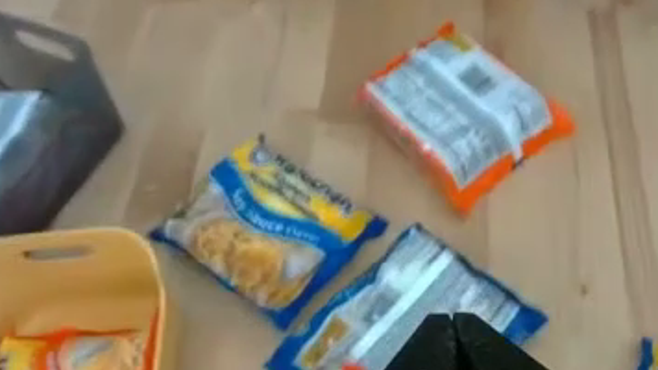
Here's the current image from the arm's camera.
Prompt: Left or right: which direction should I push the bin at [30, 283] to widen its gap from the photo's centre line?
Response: left

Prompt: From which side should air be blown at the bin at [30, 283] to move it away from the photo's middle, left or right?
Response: right

